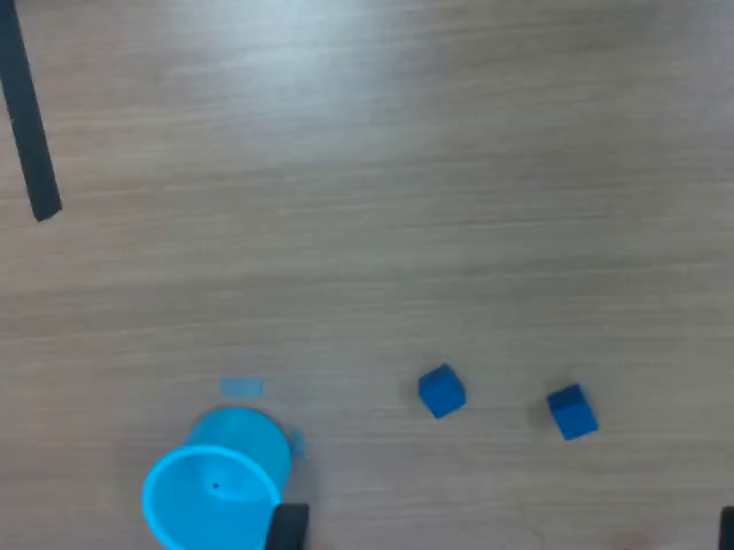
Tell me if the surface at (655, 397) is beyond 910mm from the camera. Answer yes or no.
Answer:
No
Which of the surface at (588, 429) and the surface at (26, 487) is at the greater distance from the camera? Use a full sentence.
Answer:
As for the surface at (588, 429) and the surface at (26, 487), the farther away is the surface at (26, 487).
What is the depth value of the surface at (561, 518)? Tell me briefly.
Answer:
The depth of the surface at (561, 518) is 550mm.
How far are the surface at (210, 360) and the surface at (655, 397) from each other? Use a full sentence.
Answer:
The 3D distance between the surface at (210, 360) and the surface at (655, 397) comes to 330mm.
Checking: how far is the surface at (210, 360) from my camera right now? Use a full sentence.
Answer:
From where the picture was taken, the surface at (210, 360) is about 538mm away.
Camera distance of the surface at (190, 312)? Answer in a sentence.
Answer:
The distance from the camera to the surface at (190, 312) comes out to 528mm.
